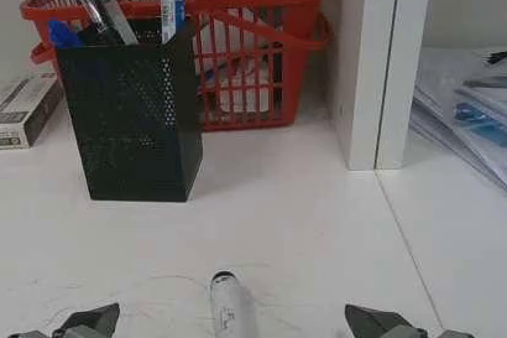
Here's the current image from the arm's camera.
What is the direct line distance between the pen cup @ [126, 104] and the red basket @ [240, 6] (centimeters)? 12.1
How wide is the pen cup @ [126, 104] where the fingers would close on it (centimeters)? 9.2
Compare the red basket @ [240, 6] with the pen cup @ [126, 104]: which one is closer to the camera? pen cup
